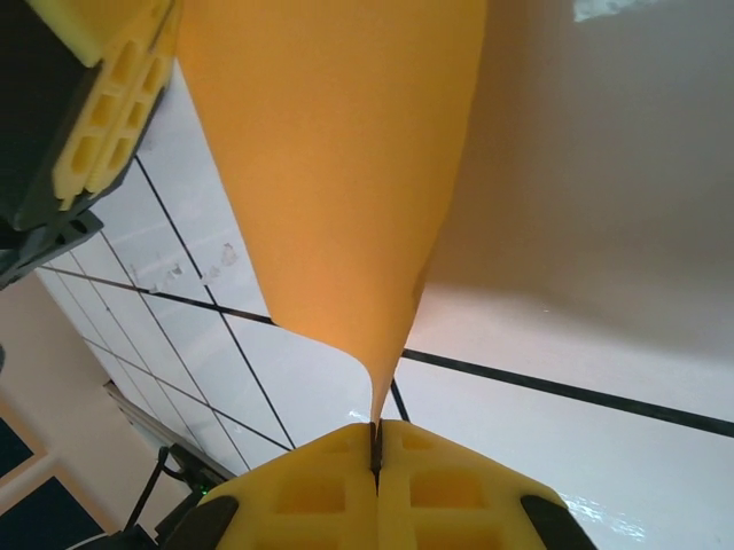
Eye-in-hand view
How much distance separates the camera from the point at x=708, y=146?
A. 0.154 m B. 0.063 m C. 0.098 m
B
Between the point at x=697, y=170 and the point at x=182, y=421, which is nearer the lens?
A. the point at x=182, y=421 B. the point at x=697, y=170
B
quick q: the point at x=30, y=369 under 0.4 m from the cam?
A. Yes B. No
B
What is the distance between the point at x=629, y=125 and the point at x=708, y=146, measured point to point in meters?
0.011 m.
